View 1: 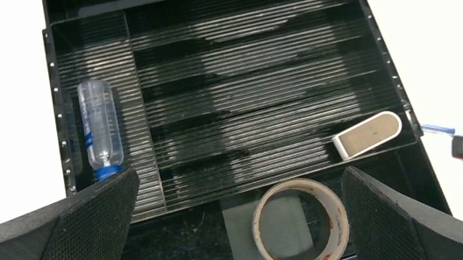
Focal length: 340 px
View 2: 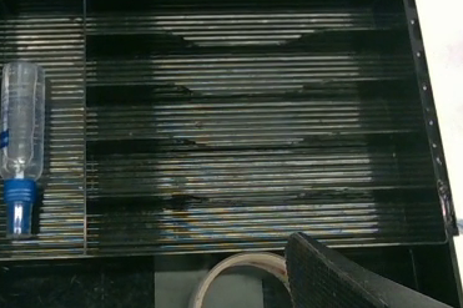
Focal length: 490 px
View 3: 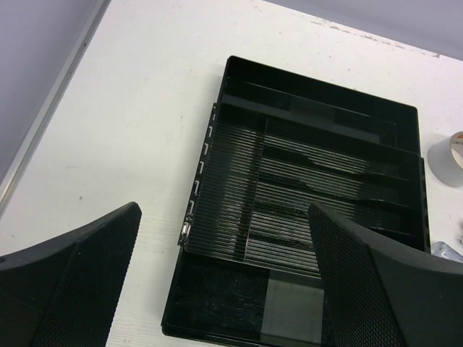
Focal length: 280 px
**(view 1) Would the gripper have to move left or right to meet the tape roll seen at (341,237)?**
right

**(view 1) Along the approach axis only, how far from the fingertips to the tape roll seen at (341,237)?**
0.052 meters

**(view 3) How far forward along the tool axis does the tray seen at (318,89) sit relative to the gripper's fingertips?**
0.333 meters

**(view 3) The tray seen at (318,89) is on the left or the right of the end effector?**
right

